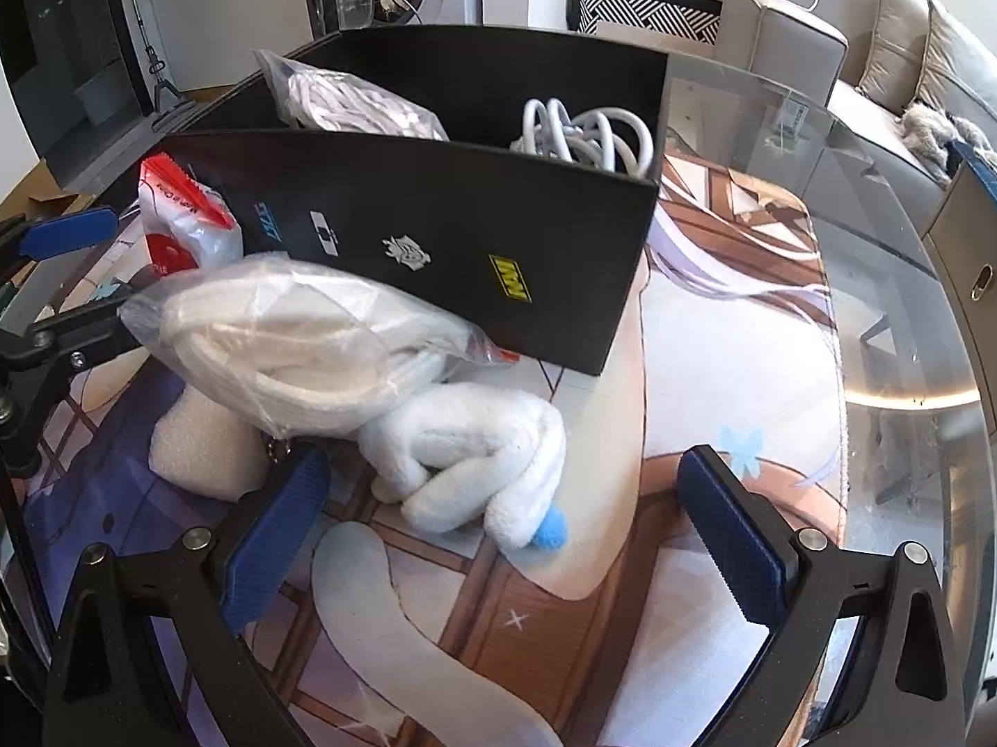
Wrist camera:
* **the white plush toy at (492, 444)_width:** 4.5 cm
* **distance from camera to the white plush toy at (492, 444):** 9.4 cm
